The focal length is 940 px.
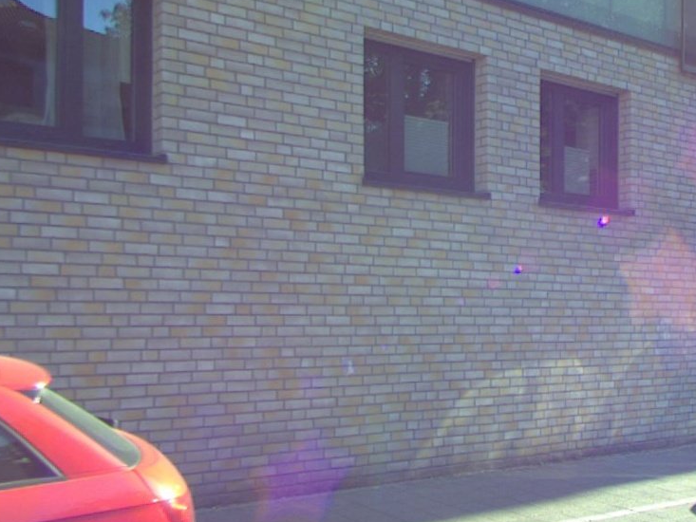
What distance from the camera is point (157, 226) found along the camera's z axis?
6.82 metres

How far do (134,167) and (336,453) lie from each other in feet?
8.76

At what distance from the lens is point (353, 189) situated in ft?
25.6

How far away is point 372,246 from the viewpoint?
7.92 meters

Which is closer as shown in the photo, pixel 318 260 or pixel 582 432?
pixel 318 260

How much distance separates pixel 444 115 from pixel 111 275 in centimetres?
371

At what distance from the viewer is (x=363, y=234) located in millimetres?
7835

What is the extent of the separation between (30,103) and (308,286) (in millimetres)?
2438

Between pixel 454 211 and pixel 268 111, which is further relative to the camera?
pixel 454 211

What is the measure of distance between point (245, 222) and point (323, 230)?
0.70m

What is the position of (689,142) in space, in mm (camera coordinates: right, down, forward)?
(3863, -1286, 10458)

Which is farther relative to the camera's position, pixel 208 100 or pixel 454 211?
pixel 454 211

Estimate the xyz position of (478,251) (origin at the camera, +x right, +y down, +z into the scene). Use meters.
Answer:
(1.20, -0.08, 8.59)

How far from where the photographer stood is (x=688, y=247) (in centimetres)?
1037

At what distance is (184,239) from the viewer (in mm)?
6961

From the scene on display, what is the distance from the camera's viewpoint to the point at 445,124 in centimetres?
886

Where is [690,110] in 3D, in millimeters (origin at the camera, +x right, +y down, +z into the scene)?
(3878, -1639, 10495)

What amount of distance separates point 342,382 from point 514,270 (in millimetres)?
2158

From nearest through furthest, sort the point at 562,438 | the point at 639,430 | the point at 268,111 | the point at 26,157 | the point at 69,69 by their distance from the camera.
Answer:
the point at 26,157 → the point at 69,69 → the point at 268,111 → the point at 562,438 → the point at 639,430

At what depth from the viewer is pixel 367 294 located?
786 centimetres

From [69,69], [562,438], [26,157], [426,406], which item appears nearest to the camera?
[26,157]

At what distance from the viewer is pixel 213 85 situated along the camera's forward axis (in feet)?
23.5

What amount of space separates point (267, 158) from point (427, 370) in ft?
7.52
